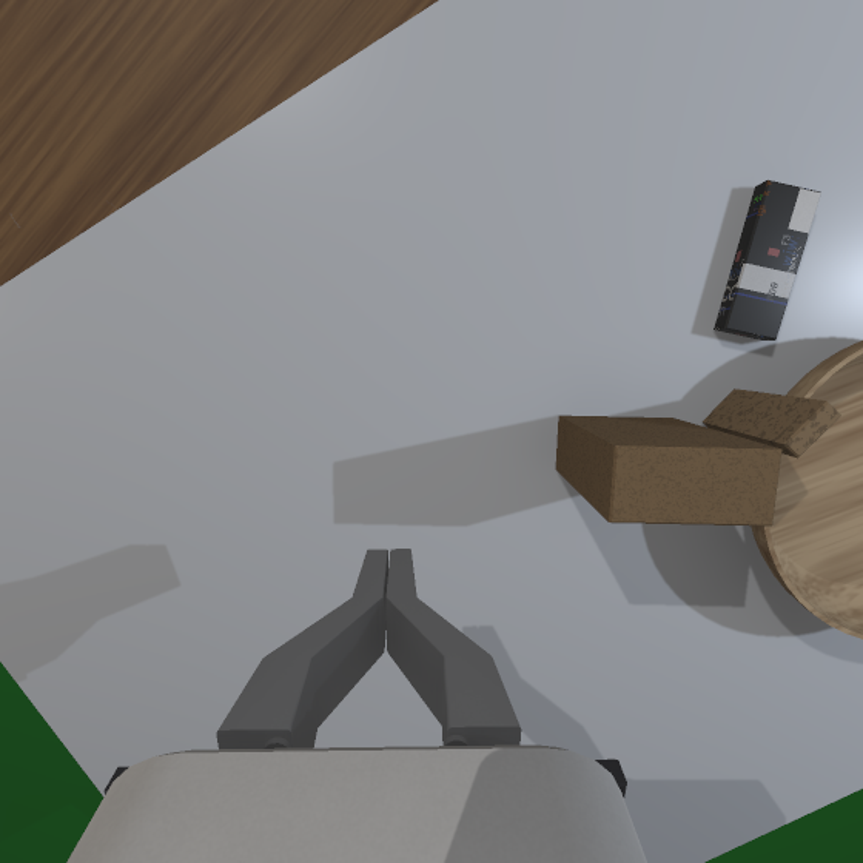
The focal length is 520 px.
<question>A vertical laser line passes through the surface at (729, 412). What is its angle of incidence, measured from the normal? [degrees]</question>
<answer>90</answer>
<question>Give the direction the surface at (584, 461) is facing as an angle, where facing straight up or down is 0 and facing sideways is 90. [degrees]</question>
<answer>90</answer>
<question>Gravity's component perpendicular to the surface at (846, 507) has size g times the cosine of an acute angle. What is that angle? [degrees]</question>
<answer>0</answer>
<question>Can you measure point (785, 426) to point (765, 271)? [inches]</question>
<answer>3.0</answer>
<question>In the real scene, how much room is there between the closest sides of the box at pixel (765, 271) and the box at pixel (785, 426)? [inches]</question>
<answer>1.0</answer>
